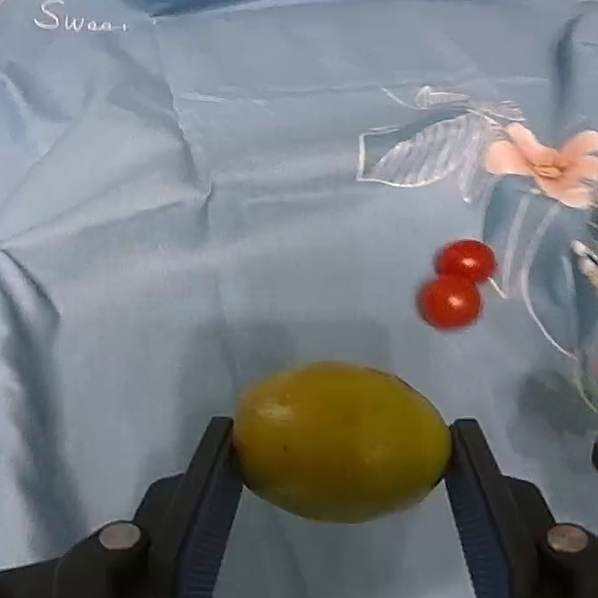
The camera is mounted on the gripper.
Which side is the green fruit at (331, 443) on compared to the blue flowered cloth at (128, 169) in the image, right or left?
Right.
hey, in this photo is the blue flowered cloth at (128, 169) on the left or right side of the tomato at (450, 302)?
Left.
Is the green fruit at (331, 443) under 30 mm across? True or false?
False.
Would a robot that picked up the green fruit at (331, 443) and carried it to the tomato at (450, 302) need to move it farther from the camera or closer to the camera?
Farther.
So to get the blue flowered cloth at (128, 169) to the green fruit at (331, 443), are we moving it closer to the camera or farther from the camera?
Closer.
